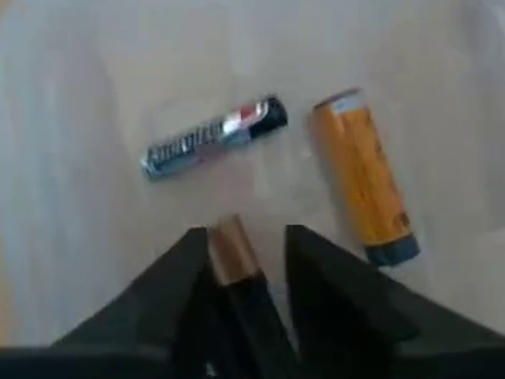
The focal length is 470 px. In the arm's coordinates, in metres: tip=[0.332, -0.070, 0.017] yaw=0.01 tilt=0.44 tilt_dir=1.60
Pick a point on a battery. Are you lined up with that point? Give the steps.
Battery: at (244, 291)
Where the gripper would land: (248, 249)
Error right in the picture ≈ -0.001 m
Error up in the picture ≈ -0.011 m
Picture right, in the arm's axes = (cos(yaw), sin(yaw)) = (cos(0.01), sin(0.01)) = (1.000, 0.010)
Picture up, in the arm's axes = (-sin(yaw), cos(yaw)) = (-0.010, 1.000)
Move = error right × picture right + error up × picture up = -0.001 × (1.000, 0.010) + (-0.011) × (-0.010, 1.000) = (-0.001, -0.011) m
Goal = tip + move = (0.332, -0.070) + (-0.001, -0.011) = (0.331, -0.081) m
Length of the move = √((-0.001)² + (-0.011)²) = 0.011 m
Lined up (within 0.02 m)? 0.011 < 0.02, so yes
